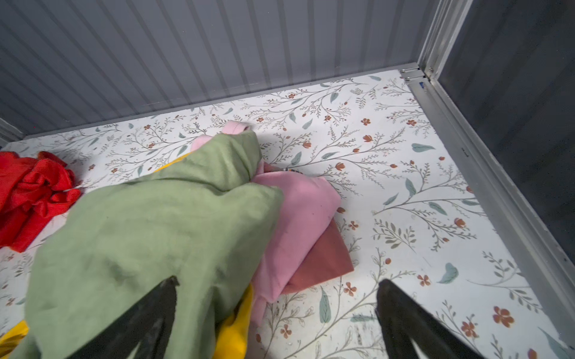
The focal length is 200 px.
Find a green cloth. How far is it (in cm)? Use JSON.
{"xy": [186, 222], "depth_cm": 17.2}
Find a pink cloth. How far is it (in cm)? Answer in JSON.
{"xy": [312, 199], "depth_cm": 25.9}
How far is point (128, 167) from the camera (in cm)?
44.4
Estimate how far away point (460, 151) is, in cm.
32.6
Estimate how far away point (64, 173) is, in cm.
43.3
